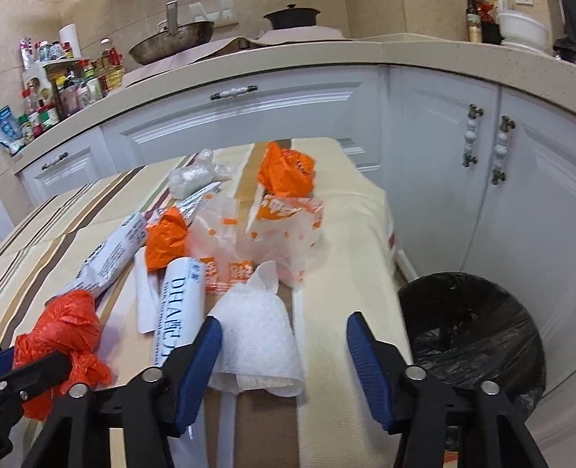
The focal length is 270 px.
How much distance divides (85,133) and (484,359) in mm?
1049

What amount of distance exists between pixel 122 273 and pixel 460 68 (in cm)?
56.9

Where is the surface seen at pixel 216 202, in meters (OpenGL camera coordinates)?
(-0.049, 0.022, -0.180)

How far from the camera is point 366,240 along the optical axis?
7.75 inches

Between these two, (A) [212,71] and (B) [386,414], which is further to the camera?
(A) [212,71]

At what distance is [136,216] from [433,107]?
1.950 ft

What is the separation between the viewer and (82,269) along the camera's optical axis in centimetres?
17.7

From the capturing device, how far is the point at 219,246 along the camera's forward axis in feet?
0.549

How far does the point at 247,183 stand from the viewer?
0.309m

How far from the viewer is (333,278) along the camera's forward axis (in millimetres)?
171

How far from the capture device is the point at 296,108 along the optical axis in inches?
26.16

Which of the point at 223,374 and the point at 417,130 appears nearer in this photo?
the point at 223,374

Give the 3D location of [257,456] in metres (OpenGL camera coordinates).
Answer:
(-0.013, -0.097, -0.088)

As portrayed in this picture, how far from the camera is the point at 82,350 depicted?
112mm

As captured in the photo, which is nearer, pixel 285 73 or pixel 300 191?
pixel 300 191

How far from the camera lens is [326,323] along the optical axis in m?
0.145

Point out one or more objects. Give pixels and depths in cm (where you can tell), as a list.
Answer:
- clear orange-printed wrapper (274,227)
- white paper towel (257,341): 10.7 cm
- black-lined trash bin (473,336): 35.6 cm

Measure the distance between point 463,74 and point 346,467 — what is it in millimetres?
562
